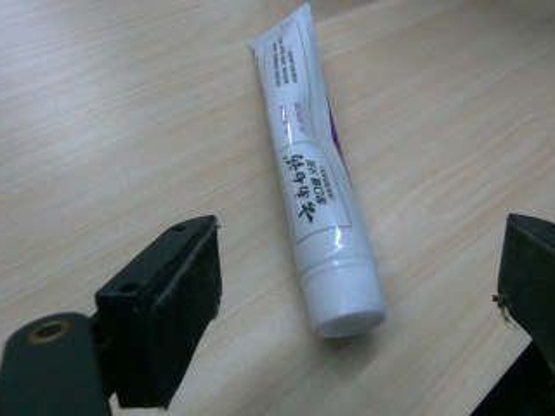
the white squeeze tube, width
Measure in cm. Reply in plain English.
About 2.8 cm.

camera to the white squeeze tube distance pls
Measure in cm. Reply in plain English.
It's about 13.4 cm away.

